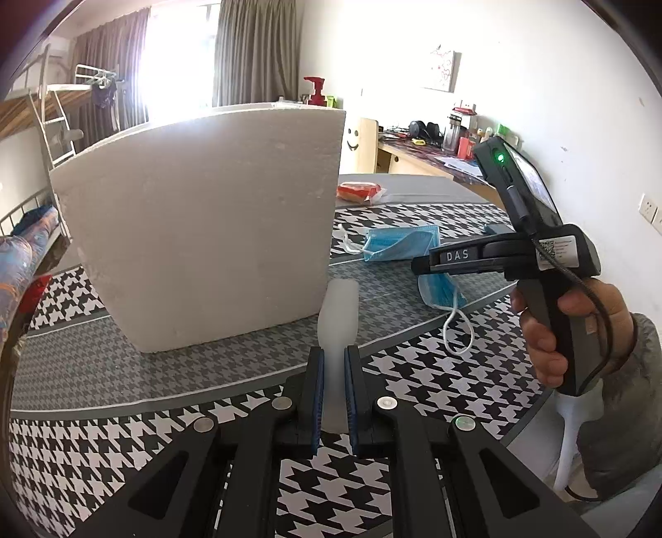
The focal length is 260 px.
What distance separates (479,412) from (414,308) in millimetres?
115

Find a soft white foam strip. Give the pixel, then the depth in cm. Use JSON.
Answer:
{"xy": [339, 315], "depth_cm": 14.1}

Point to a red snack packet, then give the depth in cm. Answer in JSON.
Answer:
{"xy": [358, 193], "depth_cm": 39.1}

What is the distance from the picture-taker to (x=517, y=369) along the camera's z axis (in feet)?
0.61

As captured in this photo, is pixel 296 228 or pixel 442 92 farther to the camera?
pixel 442 92

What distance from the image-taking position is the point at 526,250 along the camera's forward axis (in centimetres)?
12.1

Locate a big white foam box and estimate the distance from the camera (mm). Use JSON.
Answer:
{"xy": [207, 224], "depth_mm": 123}

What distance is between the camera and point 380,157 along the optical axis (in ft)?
3.47

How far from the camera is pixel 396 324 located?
0.22 meters

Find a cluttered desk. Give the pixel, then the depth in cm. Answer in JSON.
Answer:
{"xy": [435, 157], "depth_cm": 85.8}

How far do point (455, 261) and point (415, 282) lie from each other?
3.94 inches

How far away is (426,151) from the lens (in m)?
0.96

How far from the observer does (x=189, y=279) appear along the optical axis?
140 mm

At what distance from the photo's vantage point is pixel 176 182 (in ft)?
0.33

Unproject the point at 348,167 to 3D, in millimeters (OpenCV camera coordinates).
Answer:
(82, -628, 1222)

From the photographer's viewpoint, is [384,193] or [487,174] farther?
[384,193]

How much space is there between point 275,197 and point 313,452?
12.1 cm

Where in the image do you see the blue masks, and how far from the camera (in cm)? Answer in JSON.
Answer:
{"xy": [401, 244], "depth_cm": 26.1}

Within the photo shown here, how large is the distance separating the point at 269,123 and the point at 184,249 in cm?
8.2

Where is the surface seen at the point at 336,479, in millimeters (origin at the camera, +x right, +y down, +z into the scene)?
(2, 114, 122)

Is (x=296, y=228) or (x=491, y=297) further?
(x=491, y=297)

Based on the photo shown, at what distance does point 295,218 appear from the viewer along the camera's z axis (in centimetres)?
14.6
